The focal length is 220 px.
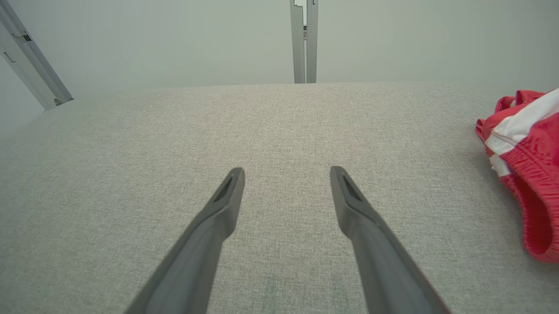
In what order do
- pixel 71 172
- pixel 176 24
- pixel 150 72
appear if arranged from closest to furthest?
pixel 71 172 < pixel 176 24 < pixel 150 72

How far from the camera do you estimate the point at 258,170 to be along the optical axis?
23.7 centimetres

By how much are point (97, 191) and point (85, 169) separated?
56 mm

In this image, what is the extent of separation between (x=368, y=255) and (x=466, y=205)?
0.601ft

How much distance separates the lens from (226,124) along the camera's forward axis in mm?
312

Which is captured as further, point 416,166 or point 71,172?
point 71,172

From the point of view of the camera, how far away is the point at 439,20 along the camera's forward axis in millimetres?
568

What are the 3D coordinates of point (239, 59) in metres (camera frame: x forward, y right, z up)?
(0.712, -0.133, 0.324)

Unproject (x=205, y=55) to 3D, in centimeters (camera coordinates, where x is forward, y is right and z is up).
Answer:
(72.0, -24.7, 34.1)

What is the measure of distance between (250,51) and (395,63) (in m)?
0.458

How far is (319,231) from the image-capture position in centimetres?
18.2

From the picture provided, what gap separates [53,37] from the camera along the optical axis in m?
0.735

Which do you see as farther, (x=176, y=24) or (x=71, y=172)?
(x=176, y=24)

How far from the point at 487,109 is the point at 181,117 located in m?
0.463

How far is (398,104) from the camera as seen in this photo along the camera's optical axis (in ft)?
1.065

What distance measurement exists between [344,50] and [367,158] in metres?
0.540

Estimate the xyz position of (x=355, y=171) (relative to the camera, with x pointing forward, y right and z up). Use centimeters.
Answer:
(22.4, 8.0, -1.6)

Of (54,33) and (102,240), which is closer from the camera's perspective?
(102,240)

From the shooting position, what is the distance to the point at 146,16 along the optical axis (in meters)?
0.666

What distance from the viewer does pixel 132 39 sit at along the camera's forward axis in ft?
2.358

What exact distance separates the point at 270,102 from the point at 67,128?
1.203 feet

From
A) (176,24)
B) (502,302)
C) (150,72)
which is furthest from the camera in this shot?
(150,72)

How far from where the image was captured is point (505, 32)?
1.820 feet
